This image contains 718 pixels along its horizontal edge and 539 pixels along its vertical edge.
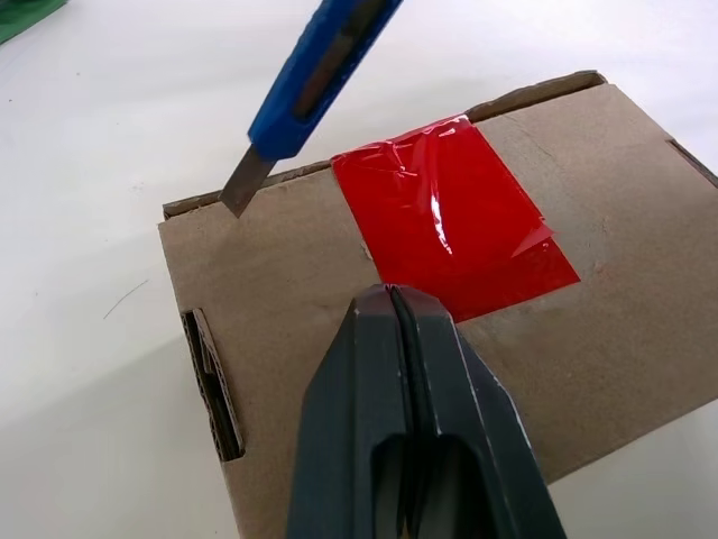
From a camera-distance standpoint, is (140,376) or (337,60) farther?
(140,376)

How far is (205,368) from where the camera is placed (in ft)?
0.308

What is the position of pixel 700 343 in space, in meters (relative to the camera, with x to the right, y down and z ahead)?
(0.074, 0.015, 0.094)

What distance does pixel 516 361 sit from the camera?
0.096 m

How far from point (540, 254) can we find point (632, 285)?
0.022 m

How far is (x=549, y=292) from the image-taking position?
0.340 feet

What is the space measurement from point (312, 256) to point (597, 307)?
0.067m

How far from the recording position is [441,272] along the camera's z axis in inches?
4.20

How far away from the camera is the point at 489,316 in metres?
0.101

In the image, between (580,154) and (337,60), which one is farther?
(580,154)

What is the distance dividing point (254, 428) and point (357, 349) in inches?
1.36

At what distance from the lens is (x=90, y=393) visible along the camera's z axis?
0.467 ft

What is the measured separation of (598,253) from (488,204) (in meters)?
0.029

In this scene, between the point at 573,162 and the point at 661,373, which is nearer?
the point at 661,373

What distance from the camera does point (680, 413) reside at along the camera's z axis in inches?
3.45

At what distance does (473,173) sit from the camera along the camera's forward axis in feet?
0.393

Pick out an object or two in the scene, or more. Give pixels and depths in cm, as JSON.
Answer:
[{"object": "red tape", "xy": [456, 219], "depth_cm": 11.3}]

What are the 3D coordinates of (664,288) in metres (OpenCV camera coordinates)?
(0.071, 0.004, 0.102)
